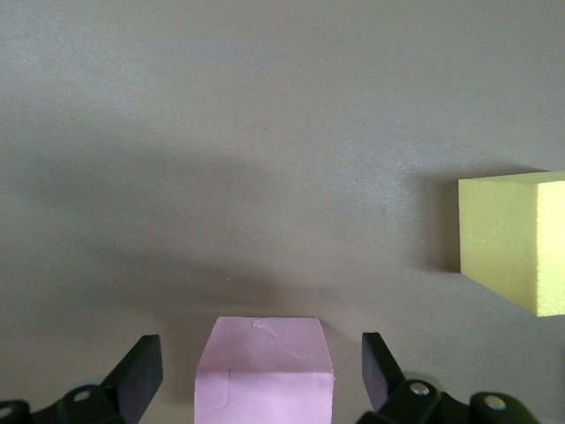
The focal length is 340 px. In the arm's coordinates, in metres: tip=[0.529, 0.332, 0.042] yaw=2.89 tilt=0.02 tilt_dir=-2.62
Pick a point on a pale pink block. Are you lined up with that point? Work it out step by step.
Pale pink block: pixel (264, 375)
Going straight down, the gripper lands at: (265, 303)
Error right in the image: about 0.001 m
Error up in the image: about -0.009 m
Image right, in the arm's axes = (cos(yaw), sin(yaw)) = (cos(2.89), sin(2.89)) = (-0.969, 0.249)
Image up, in the arm's axes = (-sin(yaw), cos(yaw)) = (-0.249, -0.969)
Move = error right * image right + error up * image up = 0.001 * (-0.969, 0.249) + (-0.009) * (-0.249, -0.969) = (0.001, 0.009) m
Goal = tip + move = (0.529, 0.332) + (0.001, 0.009) = (0.530, 0.341) m
Length of the move = sqrt(0.001^2 + 0.009^2) = 0.009 m
Lined up (within 0.02 m)? 0.009 < 0.02, so yes
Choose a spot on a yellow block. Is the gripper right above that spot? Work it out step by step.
Yellow block: pixel (516, 238)
Going straight down, the gripper lands at: (265, 303)
Error right in the image: about 0.121 m
Error up in the image: about 0.047 m
Image right, in the arm's axes = (cos(yaw), sin(yaw)) = (cos(2.89), sin(2.89)) = (-0.969, 0.249)
Image up, in the arm's axes = (-sin(yaw), cos(yaw)) = (-0.249, -0.969)
Move = error right * image right + error up * image up = 0.121 * (-0.969, 0.249) + 0.047 * (-0.249, -0.969) = (-0.129, -0.015) m
Goal = tip + move = (0.529, 0.332) + (-0.129, -0.015) = (0.400, 0.317) m
Length of the move = sqrt((-0.129)^2 + (-0.015)^2) = 0.130 m
Lined up (within 0.02 m)? 0.130 >= 0.02, so no
